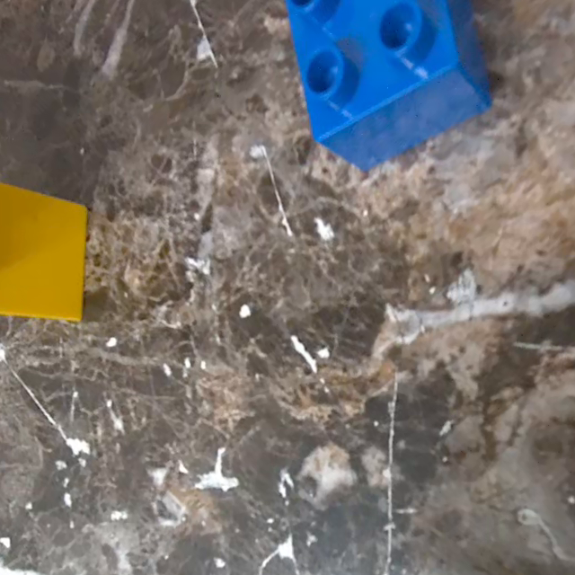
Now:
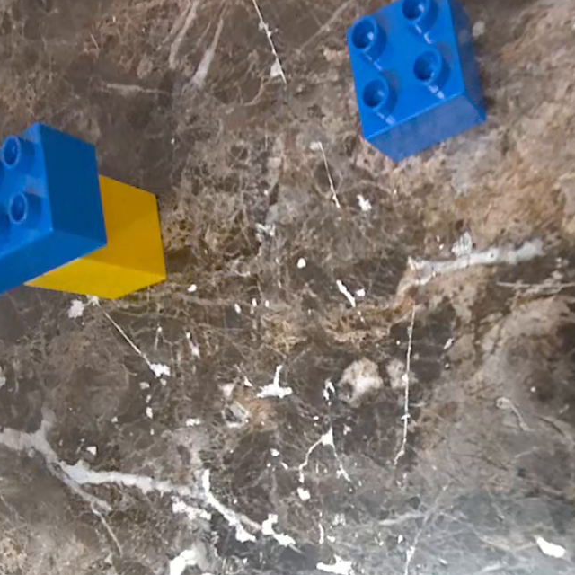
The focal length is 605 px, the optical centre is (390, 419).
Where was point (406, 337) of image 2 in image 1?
[387, 416]
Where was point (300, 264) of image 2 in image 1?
[243, 313]
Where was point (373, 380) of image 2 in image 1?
[344, 474]
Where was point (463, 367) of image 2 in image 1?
[467, 462]
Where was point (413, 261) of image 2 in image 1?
[394, 311]
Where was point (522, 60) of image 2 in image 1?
[543, 15]
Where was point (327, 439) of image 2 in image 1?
[285, 551]
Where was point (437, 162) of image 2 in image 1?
[424, 169]
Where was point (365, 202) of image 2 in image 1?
[325, 228]
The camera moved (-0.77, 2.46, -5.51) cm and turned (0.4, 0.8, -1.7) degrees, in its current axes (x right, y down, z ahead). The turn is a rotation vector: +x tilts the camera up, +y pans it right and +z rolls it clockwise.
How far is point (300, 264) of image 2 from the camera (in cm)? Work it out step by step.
Match in image 1: (243, 313)
Lens distortion: small, but non-square pixels can throw off triangulation
Estimated depth ≈ 20.9 cm
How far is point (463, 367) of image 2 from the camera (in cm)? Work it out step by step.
Match in image 1: (467, 462)
Lens distortion: small
Without the rotation = (467, 462) rotated by (-0.4, -0.8, 1.7) degrees = (457, 468)
Shift in y = 468 − 367 = 101 px
Pixels from centre = 468 − 419 = 49 px
Depth = (focal length × move down − pixels from centre × move ahead) / shift = (605 × 2.46 − 49 × (-5.51)) / 101 = (1488.3 − (-269.99)) / 101 = 1758.29 / 101 = 17.4 cm
